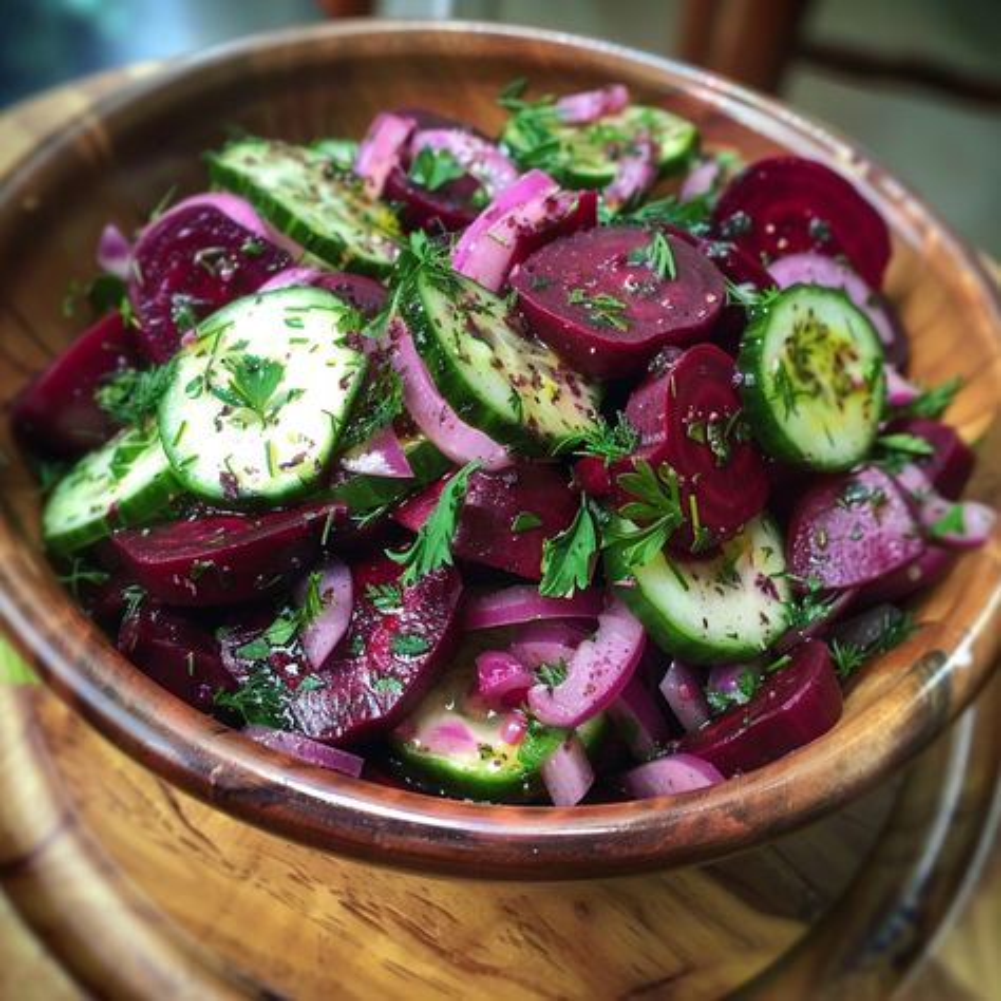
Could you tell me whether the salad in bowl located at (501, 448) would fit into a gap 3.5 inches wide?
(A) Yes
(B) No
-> B
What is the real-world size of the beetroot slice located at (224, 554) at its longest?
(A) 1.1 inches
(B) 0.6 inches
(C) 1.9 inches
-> C
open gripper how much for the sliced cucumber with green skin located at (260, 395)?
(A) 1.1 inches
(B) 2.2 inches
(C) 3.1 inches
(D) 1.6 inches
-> D
